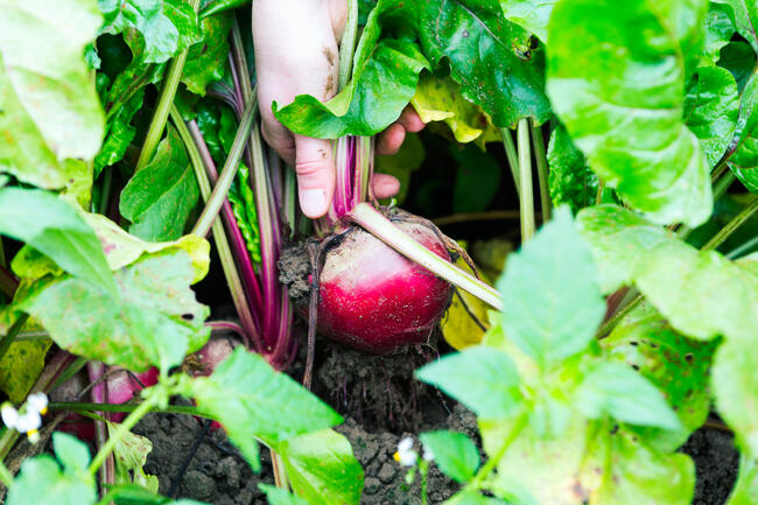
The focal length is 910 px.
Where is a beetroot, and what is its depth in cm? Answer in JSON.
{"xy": [380, 290], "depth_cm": 60.0}
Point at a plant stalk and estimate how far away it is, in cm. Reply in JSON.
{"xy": [421, 253], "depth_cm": 58.8}
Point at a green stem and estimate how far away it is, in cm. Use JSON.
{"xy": [216, 224], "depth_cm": 63.8}
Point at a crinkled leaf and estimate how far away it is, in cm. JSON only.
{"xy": [125, 315], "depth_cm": 46.8}
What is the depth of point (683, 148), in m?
0.462
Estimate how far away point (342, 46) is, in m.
0.602
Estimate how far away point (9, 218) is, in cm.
41.2
